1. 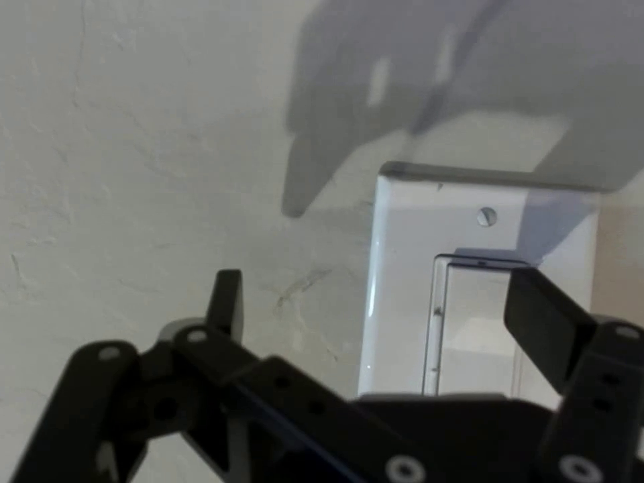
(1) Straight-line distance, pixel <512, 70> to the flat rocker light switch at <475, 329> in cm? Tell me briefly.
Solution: Roughly 9.5 cm in a straight line.
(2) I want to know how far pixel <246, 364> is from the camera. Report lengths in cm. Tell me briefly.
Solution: About 9.9 cm from the camera.
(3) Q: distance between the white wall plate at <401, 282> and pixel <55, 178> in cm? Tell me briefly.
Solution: Best guess: 14.4 cm.
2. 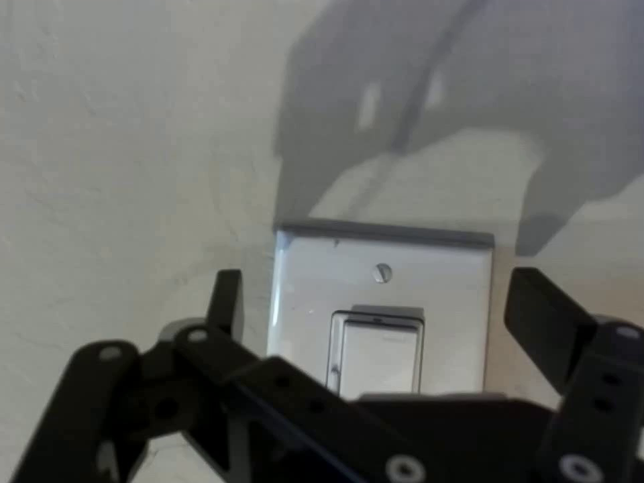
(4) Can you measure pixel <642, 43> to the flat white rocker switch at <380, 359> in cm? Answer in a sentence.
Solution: My estimate is 14.7 cm.
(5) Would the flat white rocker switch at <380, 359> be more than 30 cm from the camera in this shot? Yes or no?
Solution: no
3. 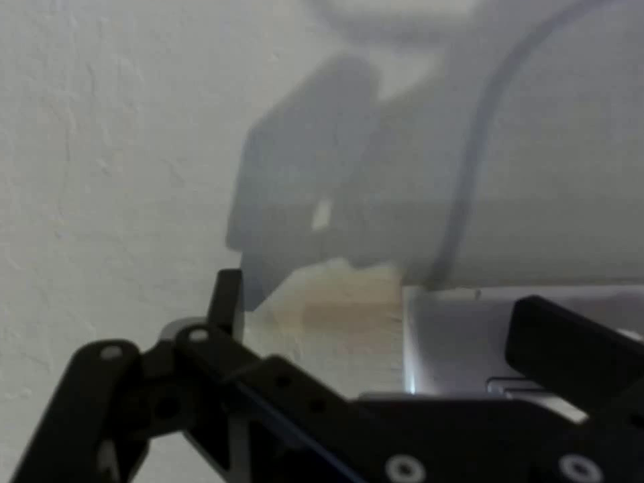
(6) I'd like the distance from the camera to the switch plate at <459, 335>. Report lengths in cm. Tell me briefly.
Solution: Maybe 14.9 cm.
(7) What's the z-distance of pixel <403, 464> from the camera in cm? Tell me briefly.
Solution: Somewhere near 7.1 cm.
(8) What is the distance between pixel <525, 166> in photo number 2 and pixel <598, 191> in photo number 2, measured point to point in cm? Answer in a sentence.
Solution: The distance is about 2.7 cm.
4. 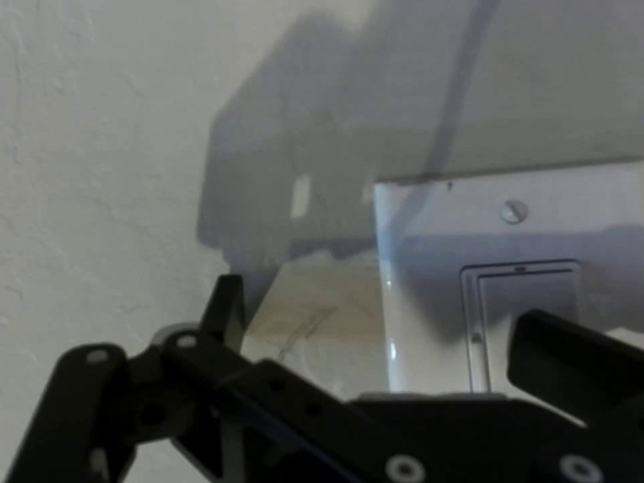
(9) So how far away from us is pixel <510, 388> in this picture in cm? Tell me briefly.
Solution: Looks like 14.0 cm.
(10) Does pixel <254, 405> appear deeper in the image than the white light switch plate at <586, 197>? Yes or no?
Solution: no
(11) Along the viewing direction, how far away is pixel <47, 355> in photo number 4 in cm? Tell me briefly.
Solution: About 16.0 cm.
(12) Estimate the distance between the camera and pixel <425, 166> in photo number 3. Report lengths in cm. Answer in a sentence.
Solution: It's 16.7 cm away.
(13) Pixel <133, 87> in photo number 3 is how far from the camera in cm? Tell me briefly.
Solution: Depth: 18.4 cm.
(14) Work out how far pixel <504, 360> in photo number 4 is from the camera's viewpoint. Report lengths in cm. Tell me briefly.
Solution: Approximately 14.1 cm.
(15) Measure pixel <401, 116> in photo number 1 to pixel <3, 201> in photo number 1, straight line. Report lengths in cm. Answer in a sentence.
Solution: The distance is about 16.4 cm.
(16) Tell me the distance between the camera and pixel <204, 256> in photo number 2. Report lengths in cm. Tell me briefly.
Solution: About 18.5 cm from the camera.
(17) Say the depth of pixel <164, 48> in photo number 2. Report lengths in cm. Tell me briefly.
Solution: Looks like 18.6 cm.
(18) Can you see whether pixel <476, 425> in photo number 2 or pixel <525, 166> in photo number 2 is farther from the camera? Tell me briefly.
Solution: Pixel <525, 166> in photo number 2, by depth.
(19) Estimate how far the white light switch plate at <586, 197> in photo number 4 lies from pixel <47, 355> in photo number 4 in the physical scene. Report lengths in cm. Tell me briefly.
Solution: Somewhere around 17.6 cm.
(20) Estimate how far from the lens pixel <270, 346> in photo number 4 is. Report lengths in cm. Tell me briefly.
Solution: Estimated at 15.5 cm.
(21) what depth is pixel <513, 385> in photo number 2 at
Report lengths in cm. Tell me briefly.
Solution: 18.4 cm from the camera.
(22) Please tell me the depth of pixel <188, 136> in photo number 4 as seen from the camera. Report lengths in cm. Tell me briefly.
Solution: Approximately 16.3 cm.
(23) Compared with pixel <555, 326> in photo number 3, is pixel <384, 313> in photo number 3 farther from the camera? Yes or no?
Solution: yes
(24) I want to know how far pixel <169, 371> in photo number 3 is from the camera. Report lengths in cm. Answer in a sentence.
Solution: The depth is 10.9 cm.
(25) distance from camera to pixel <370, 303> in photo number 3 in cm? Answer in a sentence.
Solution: It's 16.0 cm away.
